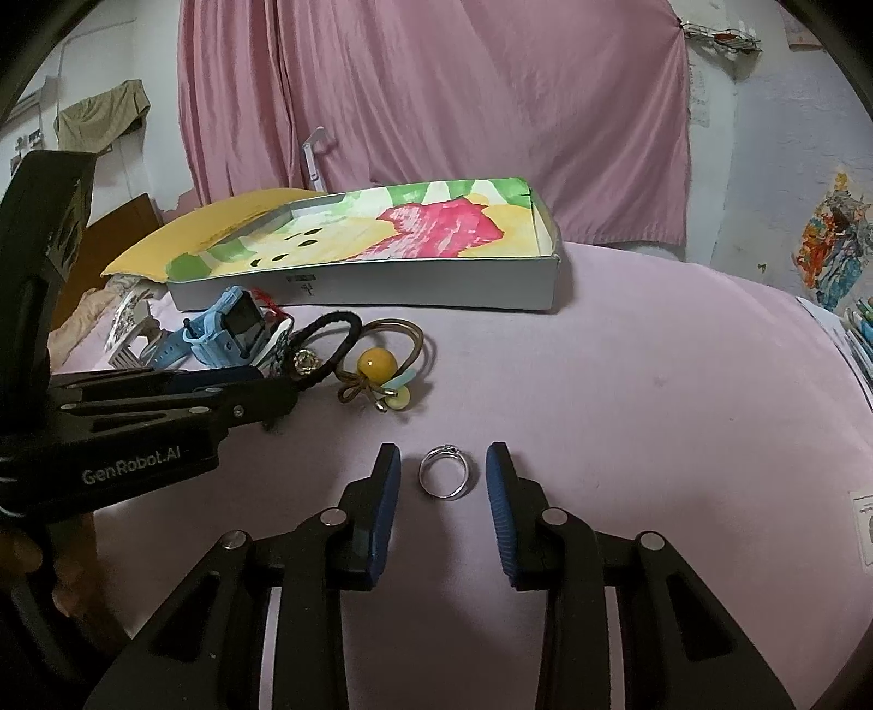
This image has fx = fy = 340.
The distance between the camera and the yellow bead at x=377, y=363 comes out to 15 cm.
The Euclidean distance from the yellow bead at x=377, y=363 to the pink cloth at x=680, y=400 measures 15 cm.
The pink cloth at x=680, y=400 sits 14 cm from the camera.
